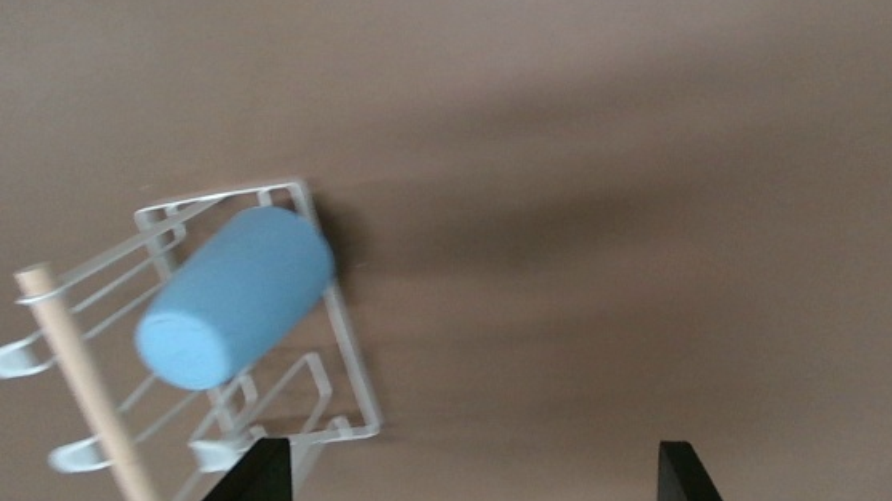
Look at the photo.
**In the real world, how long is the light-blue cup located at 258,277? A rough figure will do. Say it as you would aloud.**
Thirteen centimetres.

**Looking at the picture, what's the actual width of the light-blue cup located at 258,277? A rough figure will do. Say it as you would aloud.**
Seven centimetres.

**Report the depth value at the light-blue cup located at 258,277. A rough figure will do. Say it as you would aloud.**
Thirty-seven centimetres.

